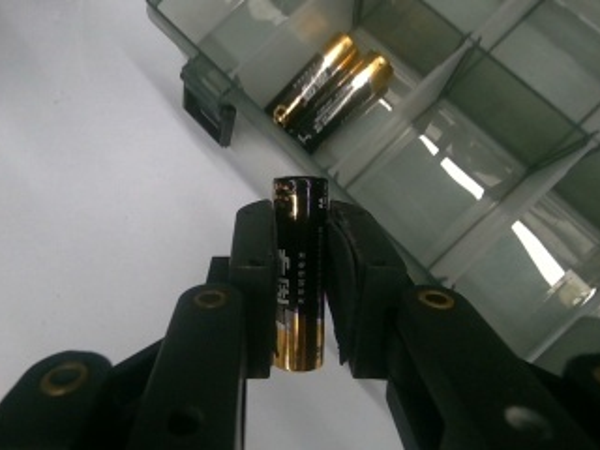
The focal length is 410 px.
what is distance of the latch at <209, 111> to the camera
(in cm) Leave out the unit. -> 15.9
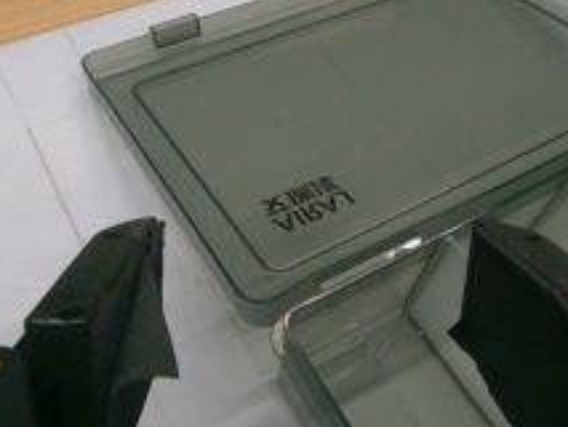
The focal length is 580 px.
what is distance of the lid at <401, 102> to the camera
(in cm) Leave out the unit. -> 23.4
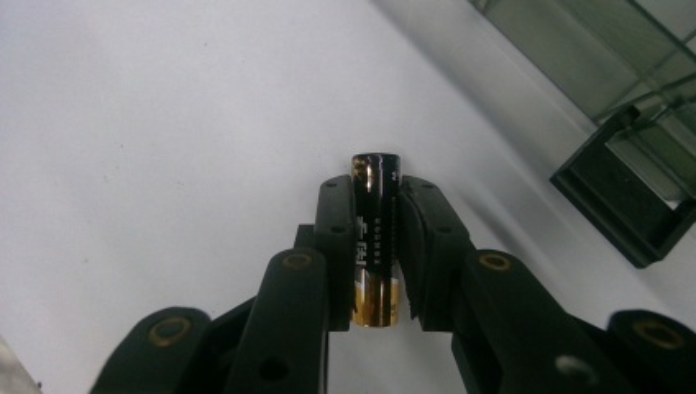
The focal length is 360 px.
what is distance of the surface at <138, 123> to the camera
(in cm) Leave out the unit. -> 12.5
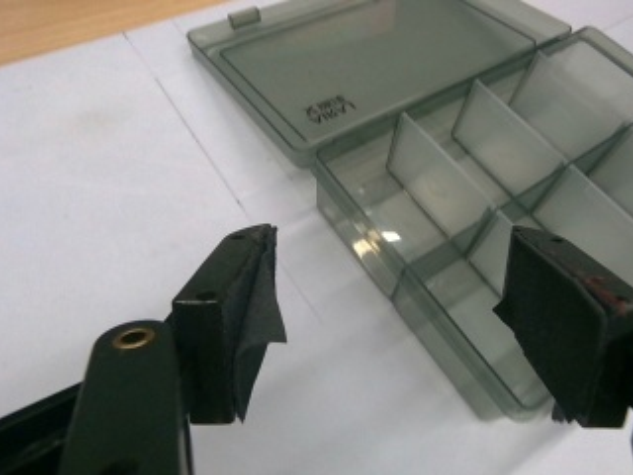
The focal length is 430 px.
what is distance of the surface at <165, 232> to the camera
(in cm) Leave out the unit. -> 21.0
